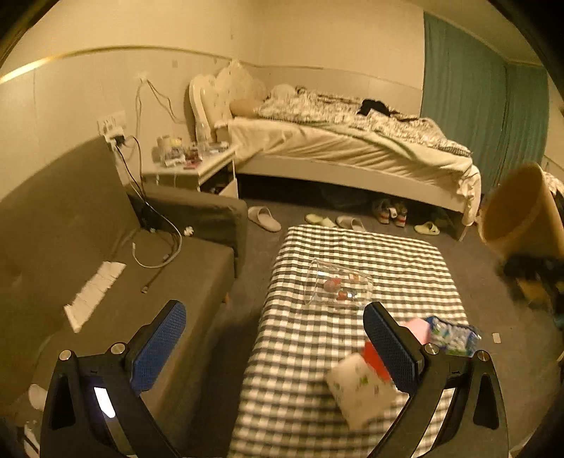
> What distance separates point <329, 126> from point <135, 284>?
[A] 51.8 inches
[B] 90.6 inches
A
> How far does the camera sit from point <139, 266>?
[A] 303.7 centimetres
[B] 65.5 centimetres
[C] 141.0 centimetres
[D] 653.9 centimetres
B
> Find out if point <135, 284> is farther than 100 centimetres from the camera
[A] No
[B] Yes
A
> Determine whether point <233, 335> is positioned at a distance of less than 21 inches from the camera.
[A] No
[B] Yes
A
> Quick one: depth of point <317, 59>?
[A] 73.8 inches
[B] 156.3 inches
A
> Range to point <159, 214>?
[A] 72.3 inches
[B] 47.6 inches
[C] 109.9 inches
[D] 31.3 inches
D
